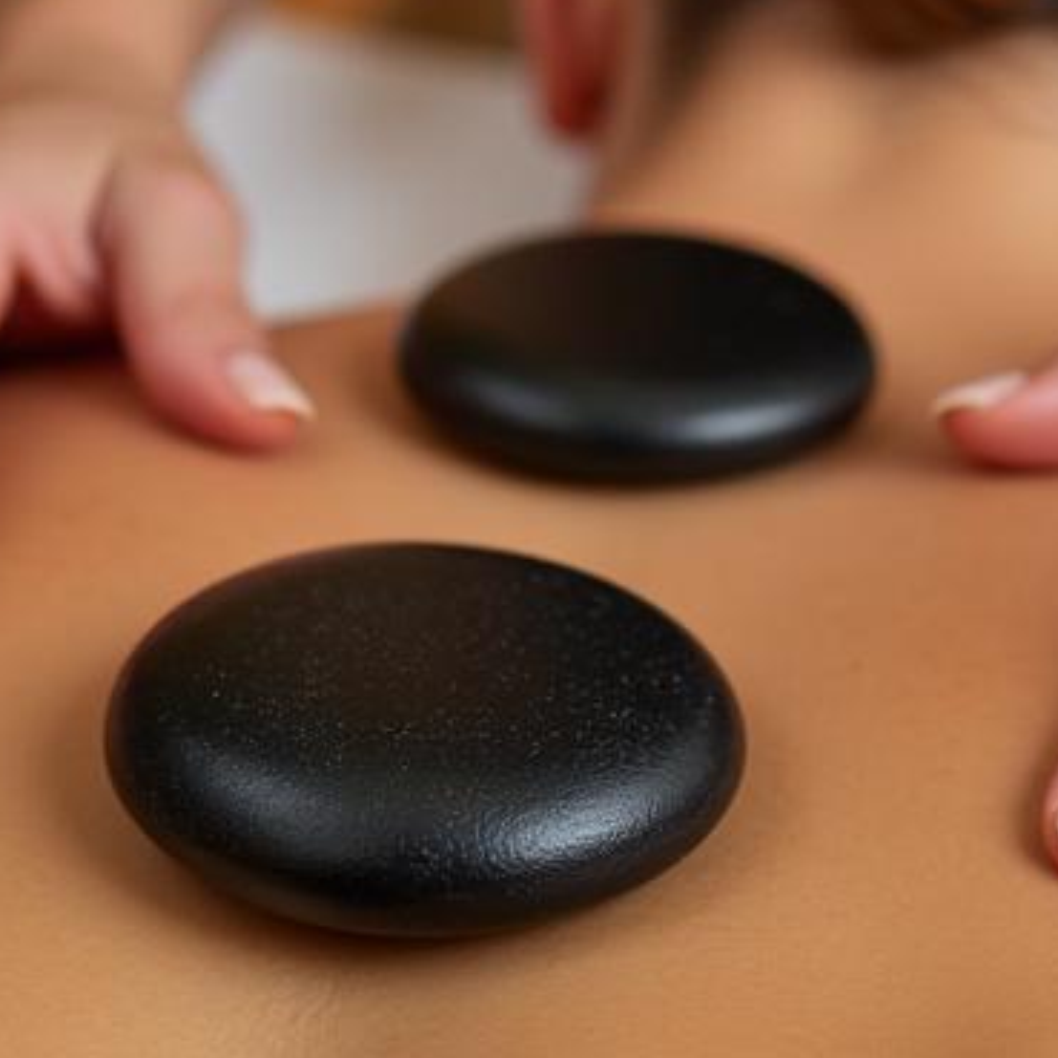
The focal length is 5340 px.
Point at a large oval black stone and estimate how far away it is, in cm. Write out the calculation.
Position in the image: (420, 738)
Opposite edges: (107, 732), (735, 744)
Size in pixels = sqrt((735 - 107)^2 + (744 - 732)^2) = 628 px
Actual size ≈ 7.6 cm
Depth = focal length * actual size / size in pixels = 5340 * 7.6 / 628 = 64.6 cm
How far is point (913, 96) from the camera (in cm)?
75.9
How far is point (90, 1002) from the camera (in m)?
0.648
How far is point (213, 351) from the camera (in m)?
0.722
